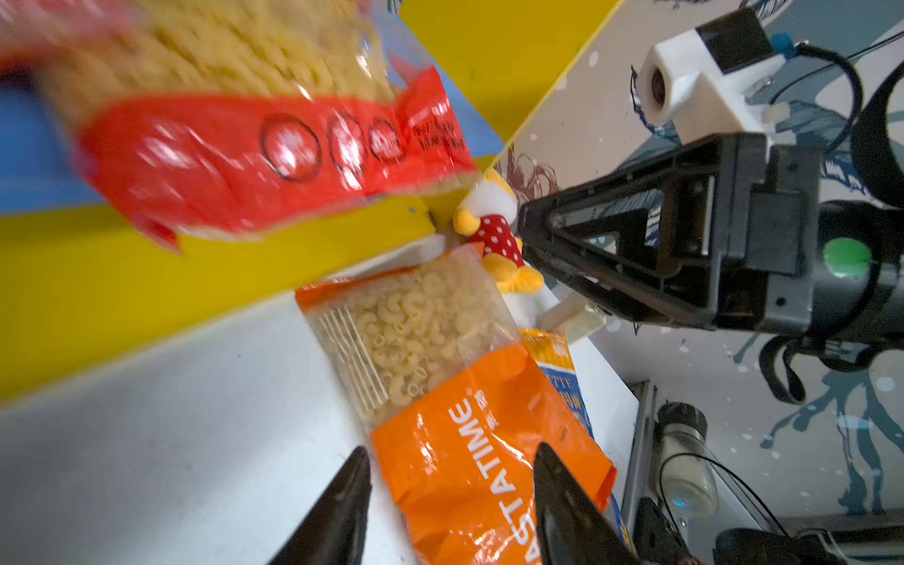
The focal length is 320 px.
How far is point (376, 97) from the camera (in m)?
0.155
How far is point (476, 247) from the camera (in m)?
0.337
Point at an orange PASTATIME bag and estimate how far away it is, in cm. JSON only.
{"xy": [456, 450], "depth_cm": 22.6}
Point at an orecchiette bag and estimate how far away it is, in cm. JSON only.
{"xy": [237, 116], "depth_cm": 10.3}
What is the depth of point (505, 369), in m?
0.270
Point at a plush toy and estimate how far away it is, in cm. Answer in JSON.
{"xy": [485, 216], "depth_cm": 42.2}
